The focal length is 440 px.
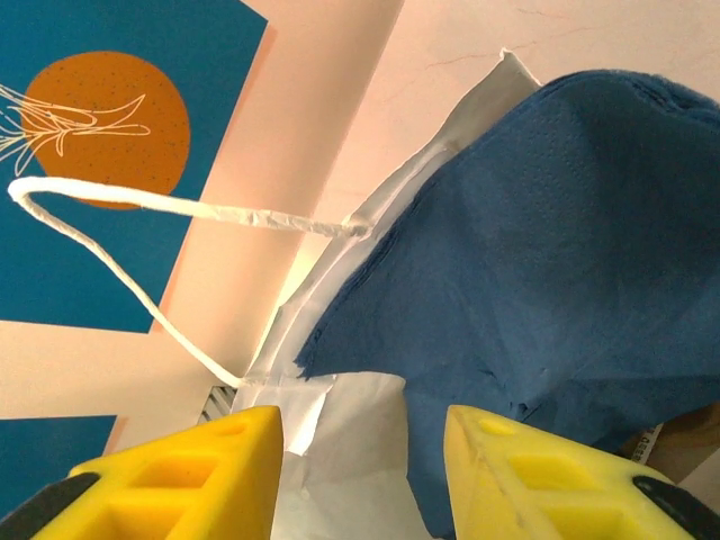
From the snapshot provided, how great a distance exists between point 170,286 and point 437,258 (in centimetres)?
47.7

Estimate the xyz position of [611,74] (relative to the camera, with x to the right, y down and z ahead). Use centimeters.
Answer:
(5.3, -4.1, 9.2)

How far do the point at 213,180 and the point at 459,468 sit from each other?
0.522 metres

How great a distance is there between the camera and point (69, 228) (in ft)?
1.516

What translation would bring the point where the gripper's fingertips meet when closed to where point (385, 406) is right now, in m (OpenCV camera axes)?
(0.014, 0.042, 0.150)

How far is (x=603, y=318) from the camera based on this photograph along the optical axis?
0.449 ft

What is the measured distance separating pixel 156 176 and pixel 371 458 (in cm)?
40.4

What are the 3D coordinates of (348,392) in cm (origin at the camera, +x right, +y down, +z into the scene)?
(-0.5, 6.0, 21.7)

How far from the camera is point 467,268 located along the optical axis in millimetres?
157

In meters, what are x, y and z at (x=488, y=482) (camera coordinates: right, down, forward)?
(0.019, 0.031, 0.065)

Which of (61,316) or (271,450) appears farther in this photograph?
(61,316)

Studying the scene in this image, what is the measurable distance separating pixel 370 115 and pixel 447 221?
44.0 centimetres

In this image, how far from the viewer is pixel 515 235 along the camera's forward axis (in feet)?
0.431

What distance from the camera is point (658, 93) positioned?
0.287ft

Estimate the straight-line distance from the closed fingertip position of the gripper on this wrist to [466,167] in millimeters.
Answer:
83

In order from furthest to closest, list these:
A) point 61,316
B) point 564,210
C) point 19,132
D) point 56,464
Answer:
point 56,464
point 61,316
point 19,132
point 564,210

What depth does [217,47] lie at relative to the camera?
49.0cm

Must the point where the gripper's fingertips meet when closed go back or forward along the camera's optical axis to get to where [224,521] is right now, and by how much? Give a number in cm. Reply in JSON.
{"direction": "back", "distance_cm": 3.5}

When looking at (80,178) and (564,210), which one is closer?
(564,210)

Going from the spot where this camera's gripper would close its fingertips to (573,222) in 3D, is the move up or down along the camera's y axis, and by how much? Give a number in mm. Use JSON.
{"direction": "up", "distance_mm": 47}

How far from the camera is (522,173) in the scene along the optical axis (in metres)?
0.119

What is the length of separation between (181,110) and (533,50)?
0.373 m

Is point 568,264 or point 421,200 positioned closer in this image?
point 568,264

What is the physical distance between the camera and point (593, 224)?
0.387 feet

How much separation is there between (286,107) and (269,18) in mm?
102

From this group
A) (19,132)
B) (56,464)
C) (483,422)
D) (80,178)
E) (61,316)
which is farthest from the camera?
(56,464)

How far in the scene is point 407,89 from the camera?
1.706 ft
